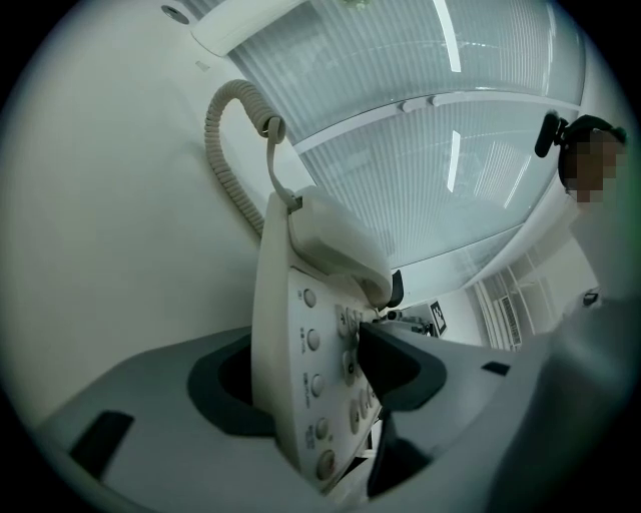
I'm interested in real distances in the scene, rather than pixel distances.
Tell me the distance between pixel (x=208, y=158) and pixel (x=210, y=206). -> 5.5 centimeters
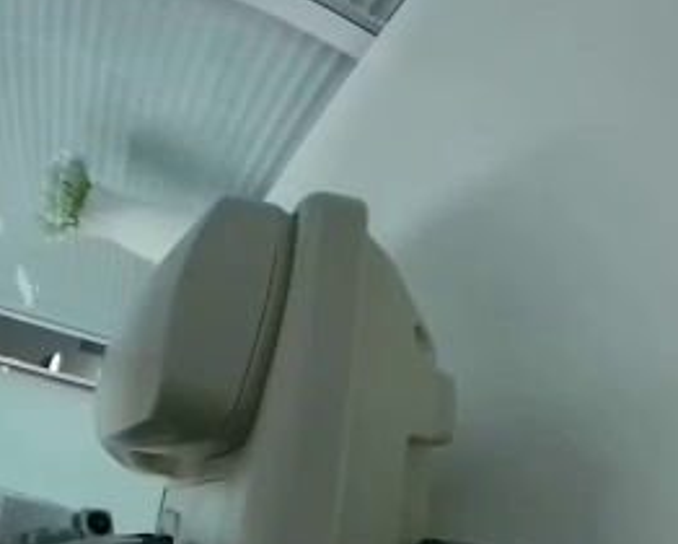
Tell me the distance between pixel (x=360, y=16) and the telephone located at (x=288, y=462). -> 44.3 centimeters
